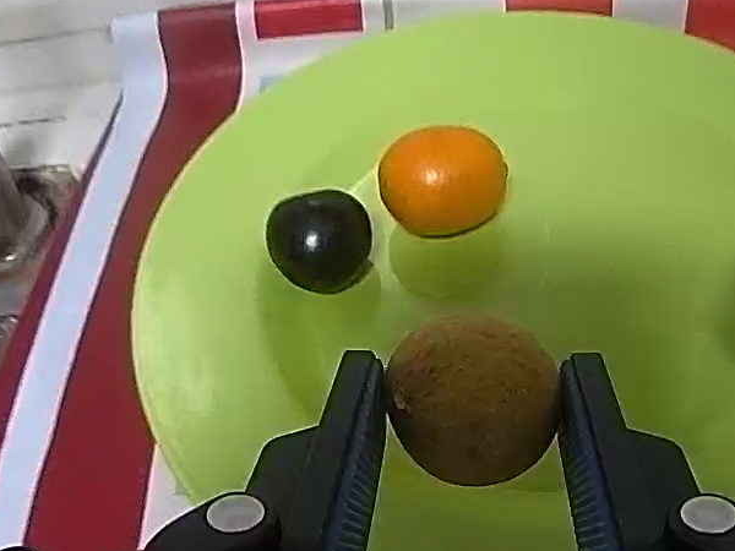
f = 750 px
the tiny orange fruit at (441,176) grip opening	4cm
